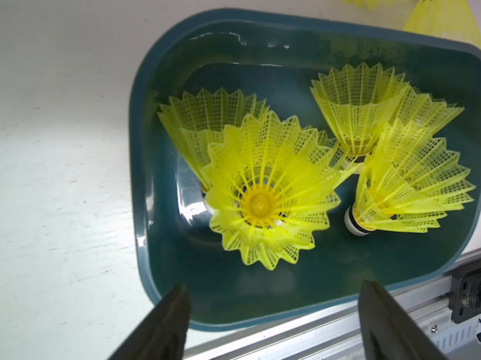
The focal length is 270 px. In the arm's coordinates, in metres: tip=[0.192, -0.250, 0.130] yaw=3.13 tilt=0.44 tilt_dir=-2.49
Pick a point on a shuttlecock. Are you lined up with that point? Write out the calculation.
Shuttlecock: pixel (273, 178)
Going straight down, the gripper lands at: (247, 230)
Error right in the picture ≈ 0.020 m
Error up in the picture ≈ 0.019 m
Picture right, in the arm's axes = (cos(yaw), sin(yaw)) = (cos(3.13), sin(3.13)) = (-1.000, 0.012)
Picture up, in the arm's axes = (-sin(yaw), cos(yaw)) = (-0.012, -1.000)
Move = error right · picture right + error up · picture up = 0.020 · (-1.000, 0.012) + 0.019 · (-0.012, -1.000) = (-0.020, -0.019) m
New position = tip + move = (0.192, -0.250) + (-0.020, -0.019) = (0.172, -0.269) m
Distance to move = √((-0.020)² + (-0.019)²) = 0.028 m
Lined up (within 0.02 m)? 0.028 ≥ 0.02, so no
